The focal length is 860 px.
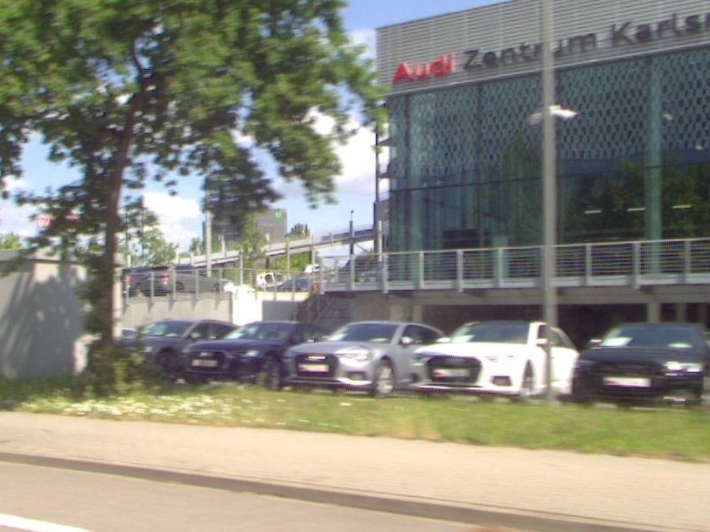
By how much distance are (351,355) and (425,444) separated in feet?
17.5

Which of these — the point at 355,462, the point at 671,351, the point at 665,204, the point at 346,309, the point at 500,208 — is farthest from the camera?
the point at 500,208

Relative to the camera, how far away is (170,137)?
15417 mm

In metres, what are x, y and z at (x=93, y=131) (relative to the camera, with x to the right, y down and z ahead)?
(-3.83, -1.90, 12.40)

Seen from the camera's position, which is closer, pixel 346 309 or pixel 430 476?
pixel 430 476

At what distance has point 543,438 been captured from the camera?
9.32 m

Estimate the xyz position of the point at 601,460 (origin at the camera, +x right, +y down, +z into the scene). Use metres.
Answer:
(2.37, 1.83, 8.50)

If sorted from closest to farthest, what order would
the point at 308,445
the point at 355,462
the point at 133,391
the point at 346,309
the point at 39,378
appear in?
the point at 355,462 < the point at 308,445 < the point at 133,391 < the point at 39,378 < the point at 346,309

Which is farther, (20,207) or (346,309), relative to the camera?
(346,309)

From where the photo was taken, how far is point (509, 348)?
45.5ft

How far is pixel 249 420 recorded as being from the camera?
1111cm

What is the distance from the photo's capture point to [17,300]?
18112 millimetres

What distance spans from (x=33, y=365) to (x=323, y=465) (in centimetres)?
1140

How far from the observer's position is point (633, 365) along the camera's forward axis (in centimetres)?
1228

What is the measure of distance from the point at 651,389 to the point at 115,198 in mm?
8604

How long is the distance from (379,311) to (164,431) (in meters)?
22.6

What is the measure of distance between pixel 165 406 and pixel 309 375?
339cm

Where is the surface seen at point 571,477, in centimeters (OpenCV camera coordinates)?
(192, 183, 781)

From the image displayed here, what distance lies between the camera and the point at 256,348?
16152 mm

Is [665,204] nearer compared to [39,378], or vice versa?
[39,378]

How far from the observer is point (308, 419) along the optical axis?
35.7 feet

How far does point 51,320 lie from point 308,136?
8.80 m

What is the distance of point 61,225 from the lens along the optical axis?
14.0 metres
